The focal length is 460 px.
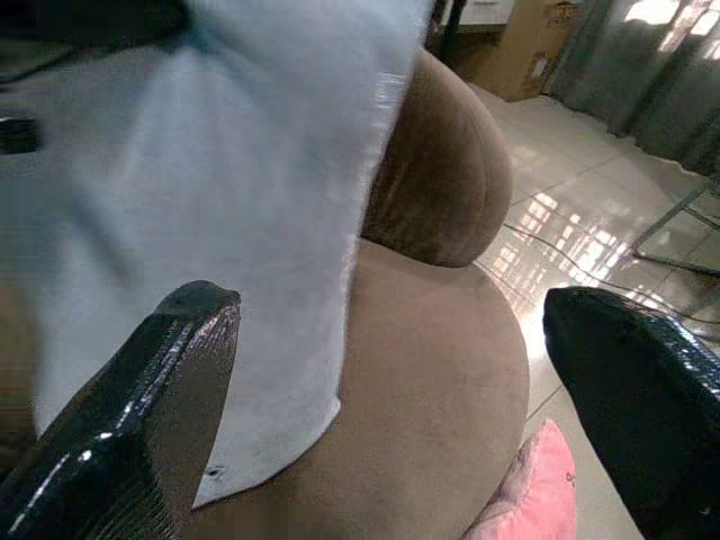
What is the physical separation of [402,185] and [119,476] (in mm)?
658

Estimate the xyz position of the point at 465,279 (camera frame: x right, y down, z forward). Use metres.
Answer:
(0.167, 0.023, 0.727)

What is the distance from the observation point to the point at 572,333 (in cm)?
9.4

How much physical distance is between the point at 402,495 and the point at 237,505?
0.155 meters

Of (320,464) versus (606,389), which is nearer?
(606,389)

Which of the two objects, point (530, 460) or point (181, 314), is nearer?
point (181, 314)

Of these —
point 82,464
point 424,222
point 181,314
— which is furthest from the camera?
point 424,222

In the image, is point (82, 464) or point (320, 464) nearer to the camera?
point (82, 464)

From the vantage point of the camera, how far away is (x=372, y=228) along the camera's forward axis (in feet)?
2.442

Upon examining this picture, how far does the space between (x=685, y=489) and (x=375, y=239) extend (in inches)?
27.24

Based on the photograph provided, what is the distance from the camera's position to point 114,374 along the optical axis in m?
0.064

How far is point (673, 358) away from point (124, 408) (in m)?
0.077

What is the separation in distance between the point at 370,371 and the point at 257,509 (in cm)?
18.3

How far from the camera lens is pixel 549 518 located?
51.6cm

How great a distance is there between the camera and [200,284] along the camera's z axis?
9.4 centimetres

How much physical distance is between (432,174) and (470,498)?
16.62 inches

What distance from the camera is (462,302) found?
675mm

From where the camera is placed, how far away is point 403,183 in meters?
0.691

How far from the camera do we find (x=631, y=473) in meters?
0.077

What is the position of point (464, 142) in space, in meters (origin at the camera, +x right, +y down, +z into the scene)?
(0.147, -0.173, 0.648)

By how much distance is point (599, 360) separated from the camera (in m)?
0.084

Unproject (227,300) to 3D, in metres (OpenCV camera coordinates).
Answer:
(-0.026, 0.007, 0.090)

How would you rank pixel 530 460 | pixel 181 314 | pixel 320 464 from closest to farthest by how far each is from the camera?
pixel 181 314 → pixel 320 464 → pixel 530 460
